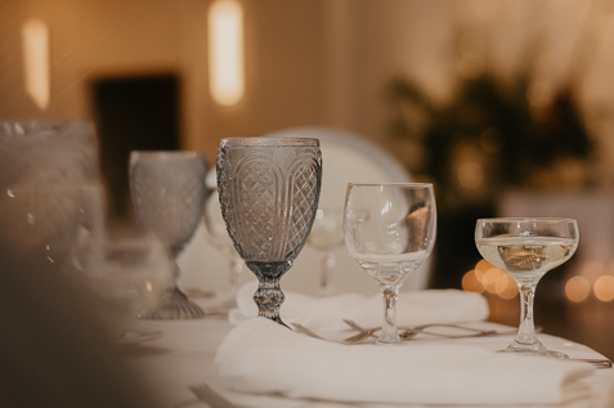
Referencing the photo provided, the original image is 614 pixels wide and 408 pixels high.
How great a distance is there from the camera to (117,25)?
8.99m

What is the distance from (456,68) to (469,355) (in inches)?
287

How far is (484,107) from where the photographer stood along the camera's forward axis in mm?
6953

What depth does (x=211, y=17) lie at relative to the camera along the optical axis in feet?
28.3

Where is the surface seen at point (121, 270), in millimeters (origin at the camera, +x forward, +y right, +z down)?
(859, -174, 63)

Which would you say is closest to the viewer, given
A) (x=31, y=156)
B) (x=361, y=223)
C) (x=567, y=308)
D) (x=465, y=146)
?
(x=31, y=156)

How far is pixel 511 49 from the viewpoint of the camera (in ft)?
25.4

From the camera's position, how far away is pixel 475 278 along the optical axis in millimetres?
6082

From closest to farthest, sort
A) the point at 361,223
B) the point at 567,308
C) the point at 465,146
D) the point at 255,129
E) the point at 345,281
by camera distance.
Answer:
the point at 361,223 < the point at 345,281 < the point at 567,308 < the point at 465,146 < the point at 255,129

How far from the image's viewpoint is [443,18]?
26.8ft

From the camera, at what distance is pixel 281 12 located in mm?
8520

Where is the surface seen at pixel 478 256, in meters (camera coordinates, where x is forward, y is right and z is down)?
(6.07, 1.17, 0.36)

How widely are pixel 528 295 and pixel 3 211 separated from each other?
0.75 meters

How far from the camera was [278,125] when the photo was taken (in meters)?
8.45

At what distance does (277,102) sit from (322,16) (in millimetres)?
930

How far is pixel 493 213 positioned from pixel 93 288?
235 inches

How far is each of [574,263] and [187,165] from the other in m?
5.00

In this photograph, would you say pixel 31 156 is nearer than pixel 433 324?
Yes

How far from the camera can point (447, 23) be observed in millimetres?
8145

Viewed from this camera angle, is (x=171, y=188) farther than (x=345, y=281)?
No

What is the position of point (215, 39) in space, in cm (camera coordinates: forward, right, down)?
(858, -87, -157)

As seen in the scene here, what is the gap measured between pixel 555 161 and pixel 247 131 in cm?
284
